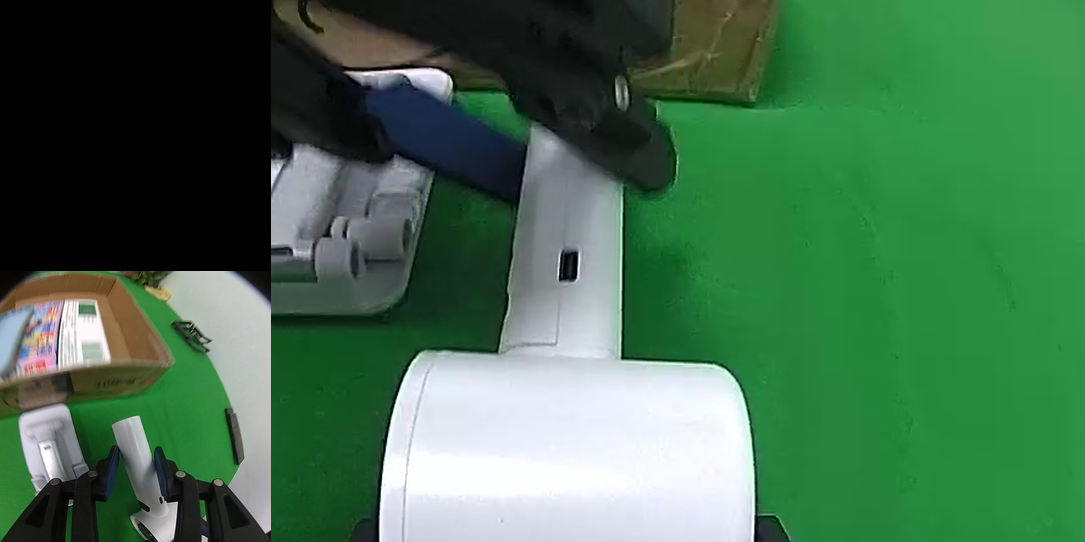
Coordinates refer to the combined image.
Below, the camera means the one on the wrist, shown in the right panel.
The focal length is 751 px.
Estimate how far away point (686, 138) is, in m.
0.248
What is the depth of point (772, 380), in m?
0.188
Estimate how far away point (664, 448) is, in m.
0.110
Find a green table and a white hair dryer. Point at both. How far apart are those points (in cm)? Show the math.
Green table: at (995, 284), depth ≈ 20.7 cm
White hair dryer: at (568, 504), depth ≈ 10.6 cm
Gap in the image plane ≈ 13.9 cm
Depth gap = 20.7 - 10.6 = 10.1 cm
Straight-line distance = sqrt(gap in the image plane^2 + depth gap^2) = sqrt(13.9^2 + 10.1^2) = 17.2 cm
